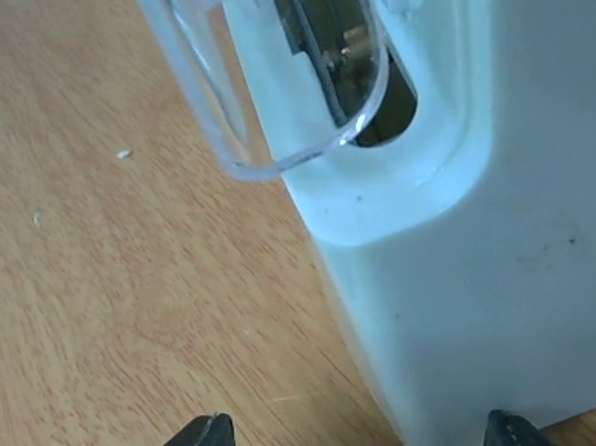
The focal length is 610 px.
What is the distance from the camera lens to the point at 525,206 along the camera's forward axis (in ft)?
0.204

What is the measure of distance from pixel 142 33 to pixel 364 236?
0.552ft

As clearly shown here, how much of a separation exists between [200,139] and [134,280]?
0.044m

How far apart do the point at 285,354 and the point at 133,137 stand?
3.44 inches

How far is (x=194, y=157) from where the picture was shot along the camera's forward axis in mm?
167

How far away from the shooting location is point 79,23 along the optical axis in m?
0.224

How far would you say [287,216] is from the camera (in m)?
0.145

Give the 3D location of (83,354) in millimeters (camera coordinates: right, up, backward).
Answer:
(-50, -31, -145)

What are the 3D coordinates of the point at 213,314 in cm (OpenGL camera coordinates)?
(-1.9, -2.1, -13.8)

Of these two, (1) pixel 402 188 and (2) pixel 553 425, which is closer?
(1) pixel 402 188

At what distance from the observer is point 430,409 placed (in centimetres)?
8.8

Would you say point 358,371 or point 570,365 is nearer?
point 570,365

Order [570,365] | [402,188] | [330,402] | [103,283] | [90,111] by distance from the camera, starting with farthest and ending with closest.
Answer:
[90,111] → [103,283] → [330,402] → [570,365] → [402,188]

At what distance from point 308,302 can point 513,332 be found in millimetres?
59

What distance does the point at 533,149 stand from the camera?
0.188 ft

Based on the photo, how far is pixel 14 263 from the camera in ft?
0.558

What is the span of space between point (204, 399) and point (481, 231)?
0.273 ft

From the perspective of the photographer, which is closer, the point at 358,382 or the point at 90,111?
the point at 358,382

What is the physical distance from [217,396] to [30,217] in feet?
0.283

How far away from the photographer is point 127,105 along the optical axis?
18.9cm

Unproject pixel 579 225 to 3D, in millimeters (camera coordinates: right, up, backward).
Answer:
(32, 0, -65)

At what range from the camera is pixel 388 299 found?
6.9 centimetres

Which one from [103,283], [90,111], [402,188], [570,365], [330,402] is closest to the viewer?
[402,188]
